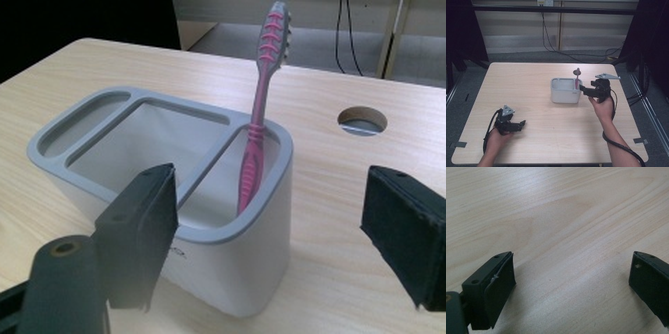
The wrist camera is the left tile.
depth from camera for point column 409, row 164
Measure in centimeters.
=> 26.3cm
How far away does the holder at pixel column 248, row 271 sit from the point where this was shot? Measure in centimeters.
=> 15.0cm
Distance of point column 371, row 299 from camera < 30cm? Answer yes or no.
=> yes
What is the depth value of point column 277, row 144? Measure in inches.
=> 6.0in
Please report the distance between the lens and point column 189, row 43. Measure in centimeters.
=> 203.5cm
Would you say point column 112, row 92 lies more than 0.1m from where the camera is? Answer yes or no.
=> yes
